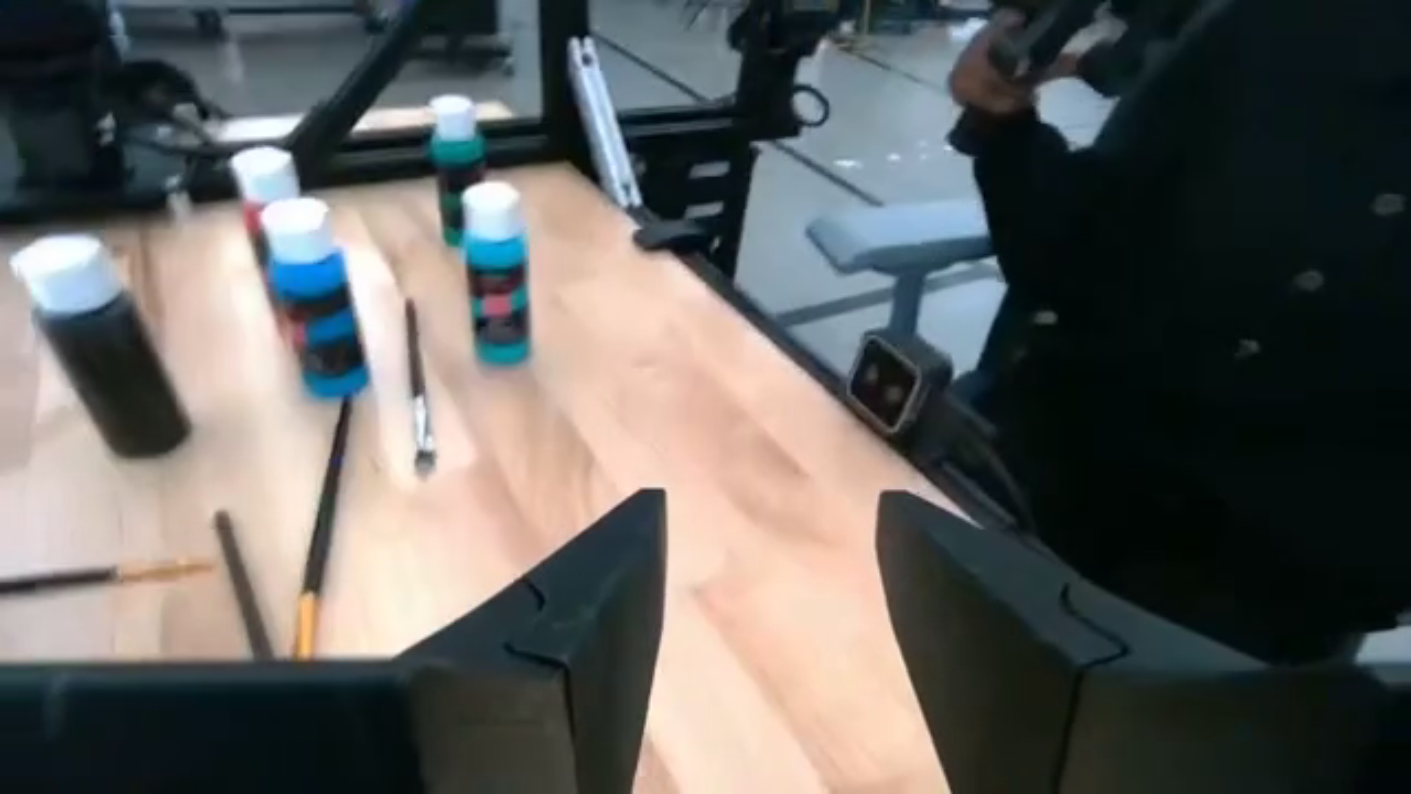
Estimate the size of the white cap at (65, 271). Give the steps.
Physical span ~ 3.3 cm
Endpoints: (48, 237), (86, 312)
Span in pixels = sqrt((86 - 48)**2 + (312 - 237)**2) = 84 px
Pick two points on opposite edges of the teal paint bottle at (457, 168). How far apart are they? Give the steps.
Physical span ~ 10.2 cm
Endpoints: (457, 95), (457, 245)
Span in pixels = 245 - 95 = 150 px
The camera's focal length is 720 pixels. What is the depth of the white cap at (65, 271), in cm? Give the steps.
Depth = focal length * physical span / span in pixels = 720 * 3.3 / 84 = 28.3 cm
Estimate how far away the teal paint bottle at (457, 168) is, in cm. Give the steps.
Depth = focal length * physical span / span in pixels = 720 * 10.2 / 150 = 49.0 cm
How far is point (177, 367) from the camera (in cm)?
38.4
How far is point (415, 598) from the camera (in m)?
0.290
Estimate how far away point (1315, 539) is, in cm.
48.8
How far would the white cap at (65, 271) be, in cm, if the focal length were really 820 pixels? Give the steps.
Depth = focal length * physical span / span in pixels = 820 * 3.3 / 84 = 32.2 cm
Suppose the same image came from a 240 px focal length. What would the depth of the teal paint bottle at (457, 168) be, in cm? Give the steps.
Depth = focal length * physical span / span in pixels = 240 * 10.2 / 150 = 16.3 cm
